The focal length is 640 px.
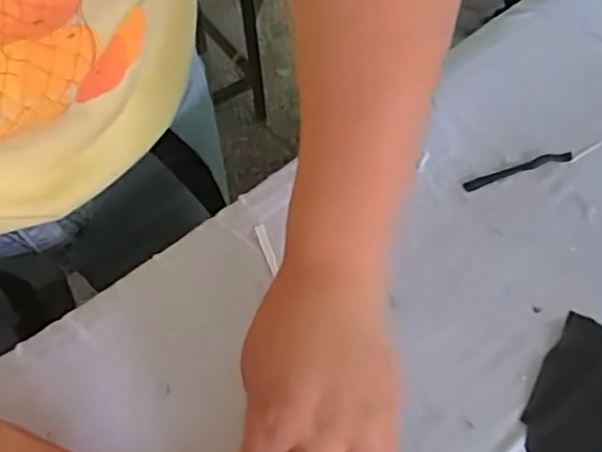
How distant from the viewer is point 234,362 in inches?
13.47

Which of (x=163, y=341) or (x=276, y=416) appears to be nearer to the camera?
(x=276, y=416)

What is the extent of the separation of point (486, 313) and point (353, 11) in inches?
6.86

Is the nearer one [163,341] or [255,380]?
[255,380]

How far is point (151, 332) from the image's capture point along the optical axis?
351mm

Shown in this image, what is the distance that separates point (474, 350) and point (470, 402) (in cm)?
3.0

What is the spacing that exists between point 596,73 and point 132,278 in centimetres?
35.3

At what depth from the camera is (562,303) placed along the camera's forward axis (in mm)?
355

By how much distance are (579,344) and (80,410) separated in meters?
0.27

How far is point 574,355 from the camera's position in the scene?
338 mm

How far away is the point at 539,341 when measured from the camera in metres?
0.34

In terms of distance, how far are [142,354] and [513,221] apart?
9.15 inches

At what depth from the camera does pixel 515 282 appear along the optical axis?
14.31 inches

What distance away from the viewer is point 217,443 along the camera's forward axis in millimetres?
315

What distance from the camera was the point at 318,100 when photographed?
0.986 ft

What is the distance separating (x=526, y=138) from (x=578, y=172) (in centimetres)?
4.1

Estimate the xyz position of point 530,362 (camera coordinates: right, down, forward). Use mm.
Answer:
(123, 74, 334)

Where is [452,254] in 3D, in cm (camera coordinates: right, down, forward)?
(8.9, 1.9, 37.2)

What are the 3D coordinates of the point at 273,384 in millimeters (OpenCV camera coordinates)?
(-11, 67, 261)

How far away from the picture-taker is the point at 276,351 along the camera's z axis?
0.27 metres
